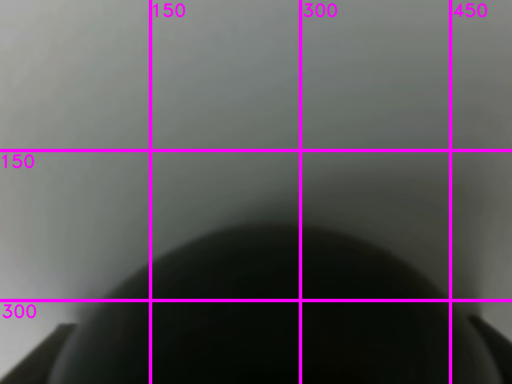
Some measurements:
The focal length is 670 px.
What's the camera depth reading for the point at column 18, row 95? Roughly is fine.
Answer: 10 cm
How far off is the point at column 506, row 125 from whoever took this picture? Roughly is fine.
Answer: 11 cm
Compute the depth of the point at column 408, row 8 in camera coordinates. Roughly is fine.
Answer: 10 cm
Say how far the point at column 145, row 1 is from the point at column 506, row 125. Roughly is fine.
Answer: 6 cm
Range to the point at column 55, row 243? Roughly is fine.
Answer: 12 cm
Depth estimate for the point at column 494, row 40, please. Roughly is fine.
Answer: 10 cm
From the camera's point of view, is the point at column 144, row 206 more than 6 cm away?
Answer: yes
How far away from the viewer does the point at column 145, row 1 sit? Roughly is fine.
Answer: 9 cm
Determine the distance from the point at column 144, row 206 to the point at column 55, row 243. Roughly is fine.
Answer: 2 cm
